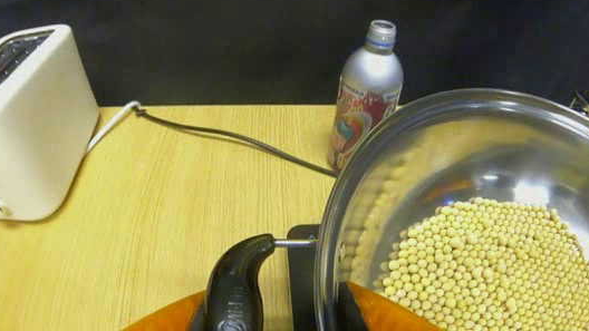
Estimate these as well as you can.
1. depth from camera for the white toaster at (13, 117)
Around 24.0 cm
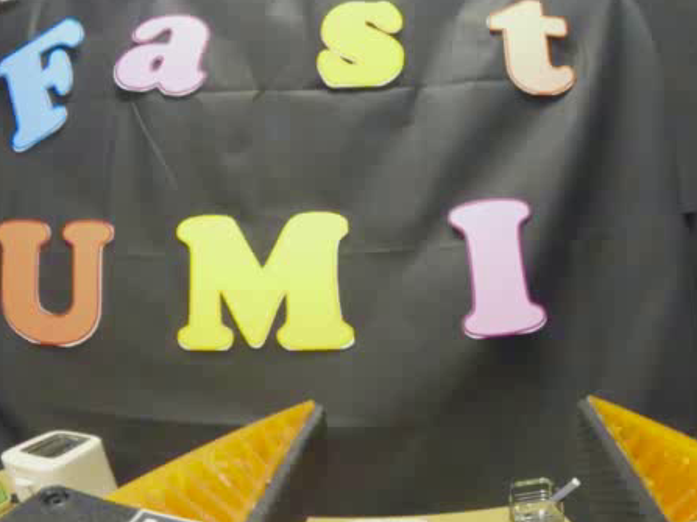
2. depth from camera for the spot at (677, 225)
Around 90.1 cm
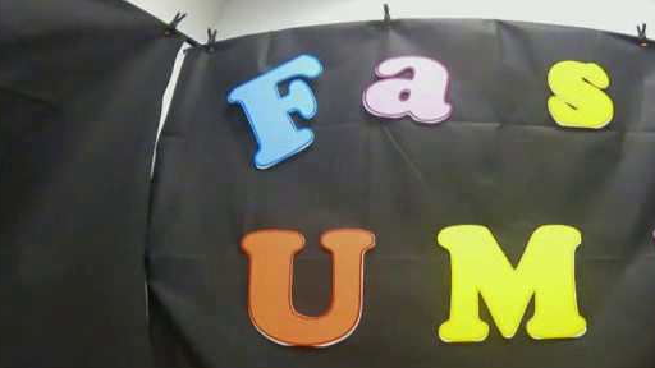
3. depth from camera for the spot at (445, 298)
Around 82.5 cm
